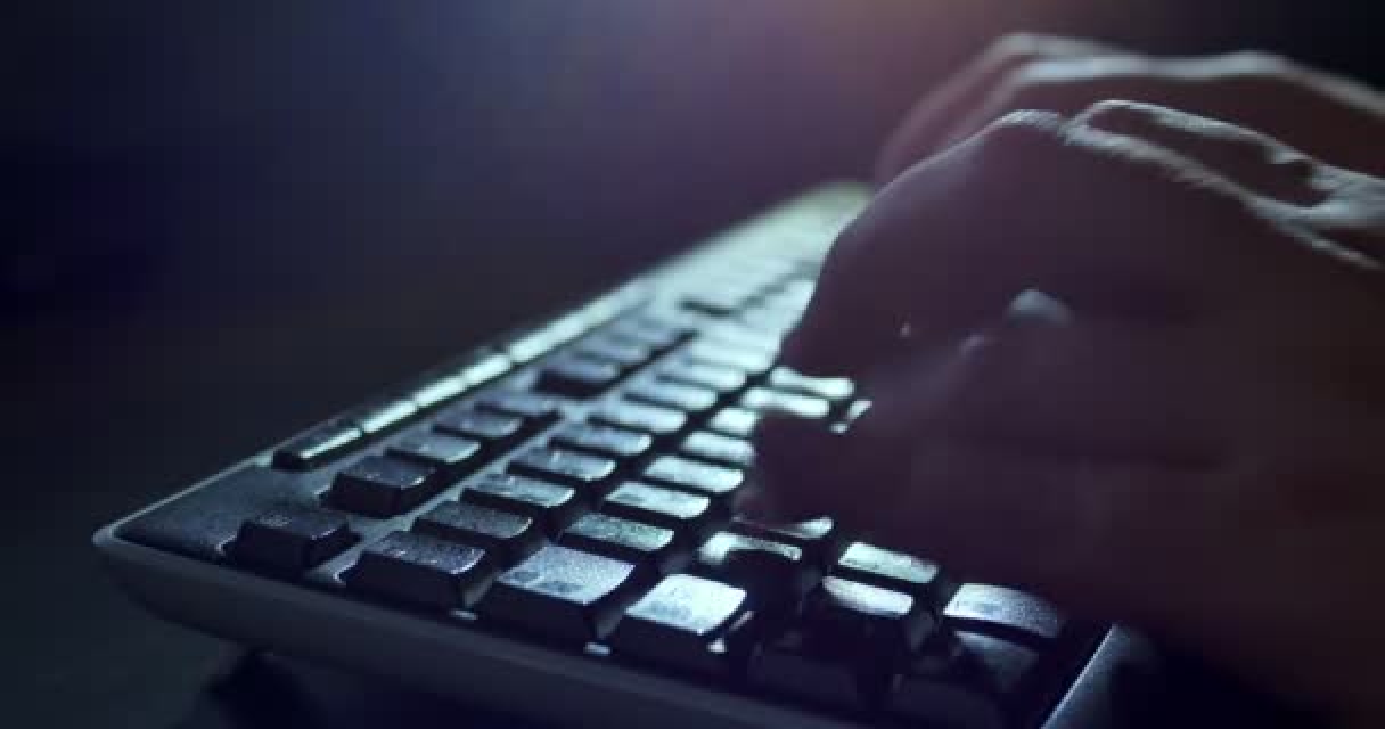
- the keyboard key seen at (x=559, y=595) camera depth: 31 centimeters
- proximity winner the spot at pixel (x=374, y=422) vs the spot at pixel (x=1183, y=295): The spot at pixel (x=1183, y=295)
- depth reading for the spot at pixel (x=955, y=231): 33 centimeters
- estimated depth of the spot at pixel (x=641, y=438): 37 centimeters
